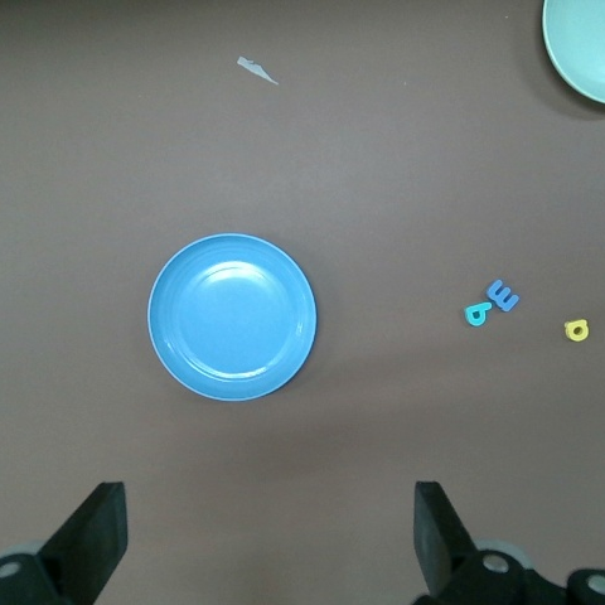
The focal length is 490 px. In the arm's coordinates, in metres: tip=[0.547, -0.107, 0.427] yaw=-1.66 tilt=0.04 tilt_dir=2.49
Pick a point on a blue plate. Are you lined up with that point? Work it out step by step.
Blue plate: pixel (232, 305)
Going straight down, the gripper lands at: (302, 316)
Offset right in the image ≈ -0.085 m
Offset up in the image ≈ 0.014 m
Image right, in the arm's axes = (cos(yaw), sin(yaw)) = (cos(-1.66), sin(-1.66)) = (-0.089, -0.996)
Image up, in the arm's axes = (-sin(yaw), cos(yaw)) = (0.996, -0.089)
Move = offset right × image right + offset up × image up = -0.085 × (-0.089, -0.996) + 0.014 × (0.996, -0.089) = (0.022, 0.083) m
New position = tip + move = (0.547, -0.107) + (0.022, 0.083) = (0.569, -0.024) m
Distance to move = √(0.022² + 0.083²) = 0.086 m
Lined up (within 0.02 m)? 0.086 ≥ 0.02, so no
